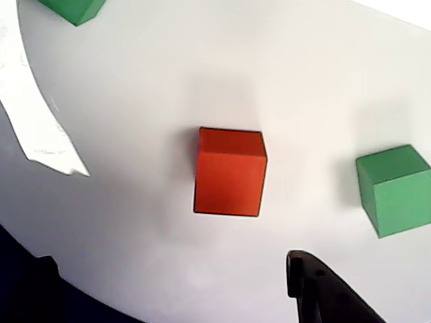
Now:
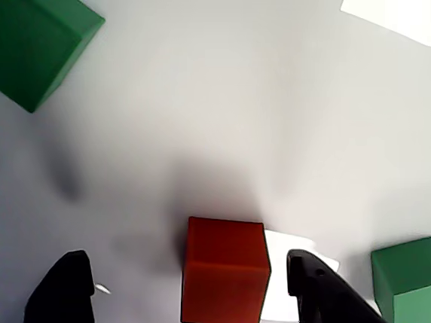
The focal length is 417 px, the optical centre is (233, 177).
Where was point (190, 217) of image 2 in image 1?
[200, 128]
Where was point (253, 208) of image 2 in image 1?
[252, 118]
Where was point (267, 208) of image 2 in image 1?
[263, 118]
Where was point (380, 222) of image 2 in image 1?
[361, 131]
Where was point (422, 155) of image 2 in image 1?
[388, 71]
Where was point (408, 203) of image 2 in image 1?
[383, 114]
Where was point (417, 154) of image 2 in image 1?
[384, 70]
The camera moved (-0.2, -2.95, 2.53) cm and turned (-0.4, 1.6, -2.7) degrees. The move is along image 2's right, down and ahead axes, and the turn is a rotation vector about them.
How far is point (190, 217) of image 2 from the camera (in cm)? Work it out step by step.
In image 1: (200, 128)
Lens distortion: small
With the camera's turn undone = (200, 128) rotated by (0.4, -1.6, 2.7) degrees = (191, 123)
Shift in y = 123 − 217 = -94 px
Pixels from centre = 123 − 177 = -54 px
Depth = (focal length × move down − pixels from centre × move ahead) / shift = (417 × (-2.95) − (-54) × 2.53) / (-94) = (-1230.15 − (-136.62)) / (-94) = -1093.53 / (-94) = 11.6 cm
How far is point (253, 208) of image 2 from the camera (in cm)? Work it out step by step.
In image 1: (252, 118)
Lens distortion: small
With the camera's turn undone = (252, 118) rotated by (0.4, -1.6, 2.7) degrees = (243, 116)
Shift in y = 116 − 208 = -92 px
Pixels from centre = 116 − 177 = -61 px
Depth = (focal length × move down − pixels from centre × move ahead) / shift = (417 × (-2.95) − (-61) × 2.53) / (-92) = (-1230.15 − (-154.33)) / (-92) = -1075.82 / (-92) = 11.7 cm
